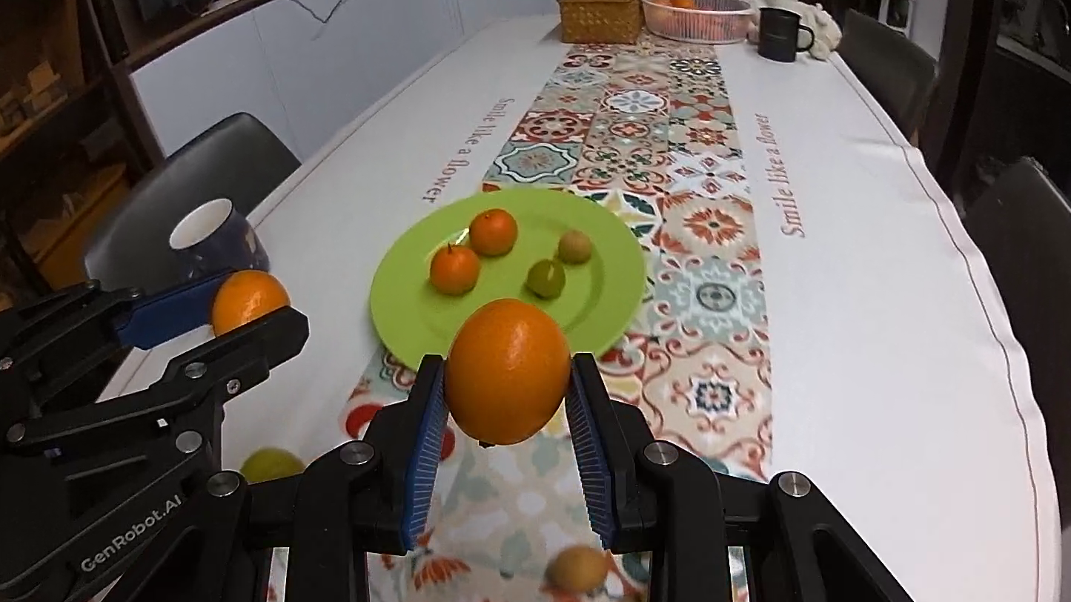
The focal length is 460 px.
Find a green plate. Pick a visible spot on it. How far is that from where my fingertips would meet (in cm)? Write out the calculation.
Where the fingertips would meet: pixel (511, 370), depth ≈ 12.9 cm
Green plate: pixel (416, 321), depth ≈ 34.4 cm
Forward = object depth − fingertip depth = 34.4 − 12.9 = 21.5 cm
Right of the fingertips ≈ -7.1 cm
Down from the fingertips ≈ 2.2 cm
Distance = √(forward² + right² + down²) = √(21.5² + (-7.1)² + 2.2²) = 22.7 cm
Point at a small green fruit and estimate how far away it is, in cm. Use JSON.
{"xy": [547, 277], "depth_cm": 34.1}
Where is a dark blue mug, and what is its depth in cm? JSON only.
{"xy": [213, 237], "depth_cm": 35.4}
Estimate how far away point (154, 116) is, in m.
0.76
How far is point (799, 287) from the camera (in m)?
0.32
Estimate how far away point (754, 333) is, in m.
0.30
